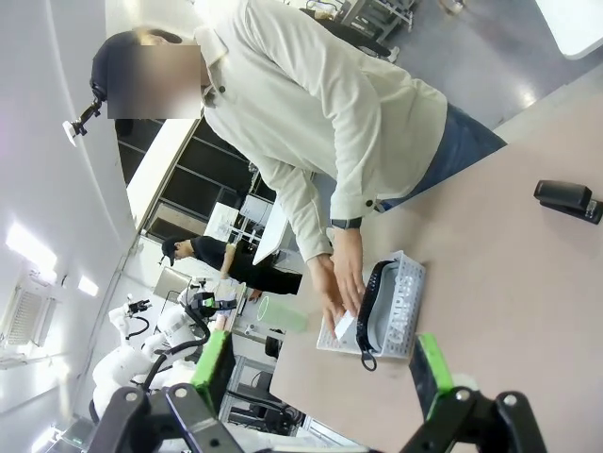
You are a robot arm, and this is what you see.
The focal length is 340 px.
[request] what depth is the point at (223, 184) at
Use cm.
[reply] 494.5 cm
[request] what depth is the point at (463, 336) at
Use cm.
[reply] 55.8 cm
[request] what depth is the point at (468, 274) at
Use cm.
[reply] 60.1 cm
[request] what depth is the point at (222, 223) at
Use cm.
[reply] 411.7 cm
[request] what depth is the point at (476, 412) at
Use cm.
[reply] 8.6 cm
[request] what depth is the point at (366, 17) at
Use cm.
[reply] 395.2 cm
